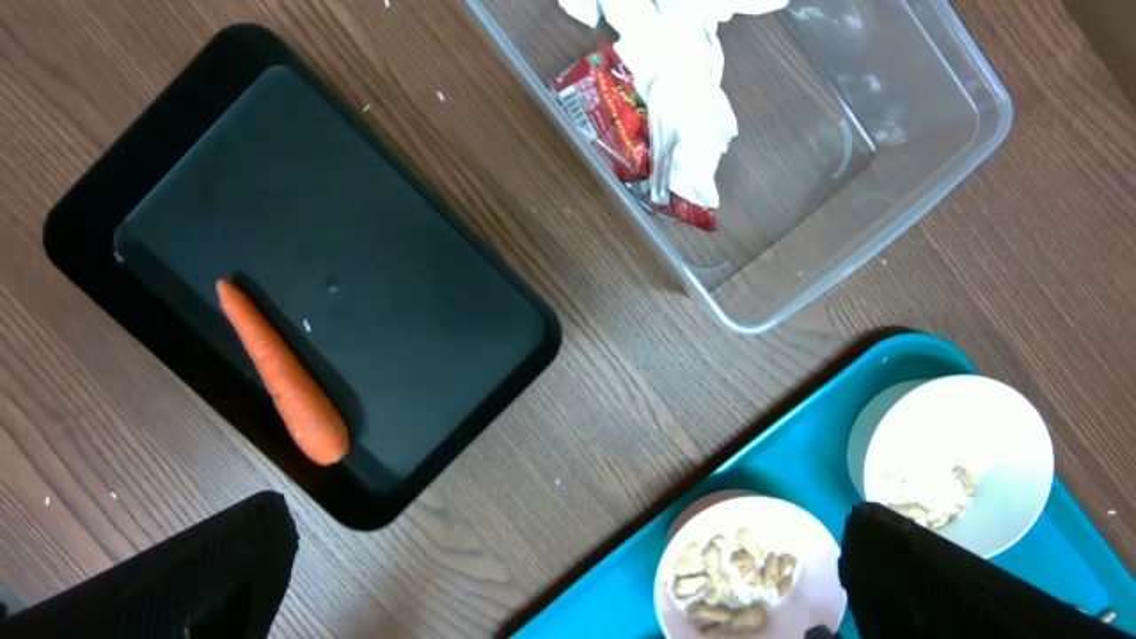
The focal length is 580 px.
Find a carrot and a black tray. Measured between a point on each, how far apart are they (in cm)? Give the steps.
Carrot: at (316, 428), depth ≈ 36.4 cm
Black tray: at (377, 268), depth ≈ 37.8 cm
Gap across the image ≈ 10.8 cm
Depth gap = 37.8 − 36.4 = 1.4 cm
Total distance = √(gap across the image² + depth gap²) = √(10.8² + 1.4²) = 10.9 cm
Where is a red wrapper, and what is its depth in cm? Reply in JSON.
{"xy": [600, 100], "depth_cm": 34.9}
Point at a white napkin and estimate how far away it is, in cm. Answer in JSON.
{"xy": [668, 47], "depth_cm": 34.7}
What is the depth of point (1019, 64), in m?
0.389
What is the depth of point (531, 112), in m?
0.376
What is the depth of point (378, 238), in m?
0.376
